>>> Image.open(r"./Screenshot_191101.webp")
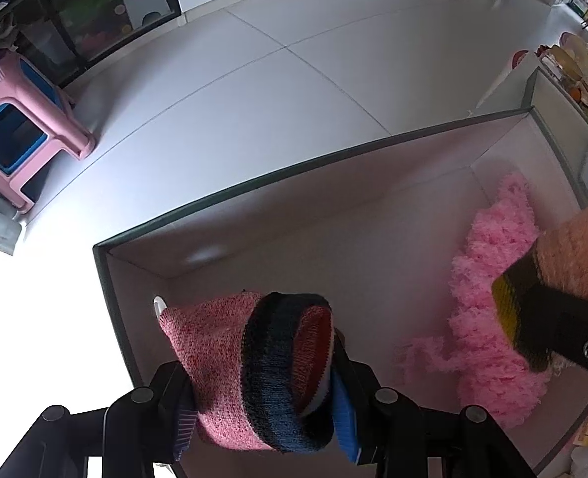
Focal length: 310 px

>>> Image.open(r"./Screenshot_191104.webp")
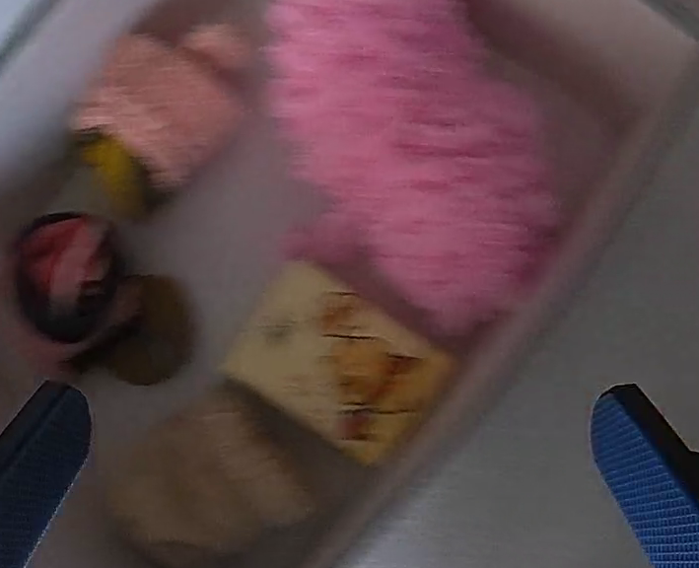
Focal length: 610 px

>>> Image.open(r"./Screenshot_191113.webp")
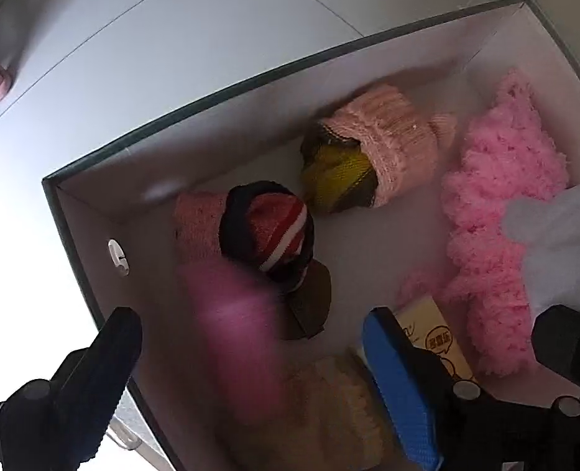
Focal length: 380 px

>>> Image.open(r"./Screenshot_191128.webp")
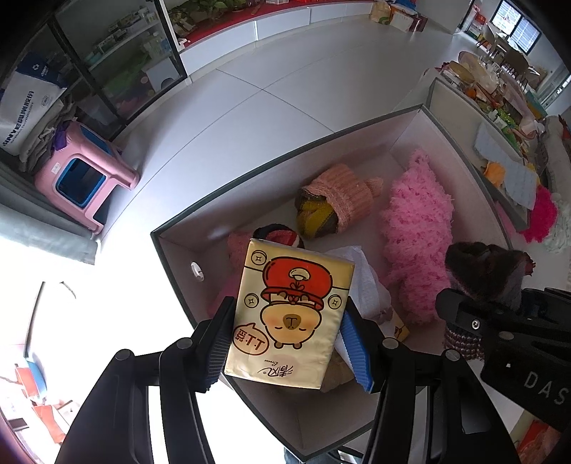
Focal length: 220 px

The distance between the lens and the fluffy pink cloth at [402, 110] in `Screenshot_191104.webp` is 20 cm.
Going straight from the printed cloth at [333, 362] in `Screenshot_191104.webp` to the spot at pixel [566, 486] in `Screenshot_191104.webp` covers 11 cm.
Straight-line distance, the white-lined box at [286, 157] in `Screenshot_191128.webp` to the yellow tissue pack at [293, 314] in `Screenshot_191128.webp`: 10 cm.
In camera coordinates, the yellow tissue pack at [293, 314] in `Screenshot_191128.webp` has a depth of 10 cm.
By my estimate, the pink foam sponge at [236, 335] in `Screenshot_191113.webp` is 15 cm from the camera.
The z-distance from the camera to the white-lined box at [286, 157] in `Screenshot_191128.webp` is 14 cm.
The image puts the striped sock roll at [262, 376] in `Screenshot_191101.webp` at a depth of 7 cm.
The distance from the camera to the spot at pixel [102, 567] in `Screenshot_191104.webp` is 19 cm.
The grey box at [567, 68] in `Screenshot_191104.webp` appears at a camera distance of 24 cm.
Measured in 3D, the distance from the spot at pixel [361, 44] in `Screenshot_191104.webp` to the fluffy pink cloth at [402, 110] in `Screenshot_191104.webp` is 3 cm.
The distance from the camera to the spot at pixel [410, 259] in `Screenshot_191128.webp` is 18 cm.
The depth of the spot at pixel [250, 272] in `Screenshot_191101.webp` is 20 cm.
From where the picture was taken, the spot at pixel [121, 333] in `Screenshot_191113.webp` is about 9 cm away.
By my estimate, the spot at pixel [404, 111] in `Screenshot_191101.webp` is 92 cm from the camera.
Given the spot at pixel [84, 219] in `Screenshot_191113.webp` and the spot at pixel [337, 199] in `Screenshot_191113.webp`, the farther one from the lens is the spot at pixel [337, 199] in `Screenshot_191113.webp`.
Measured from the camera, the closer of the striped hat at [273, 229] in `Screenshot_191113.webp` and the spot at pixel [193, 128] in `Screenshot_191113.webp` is the spot at pixel [193, 128] in `Screenshot_191113.webp`.
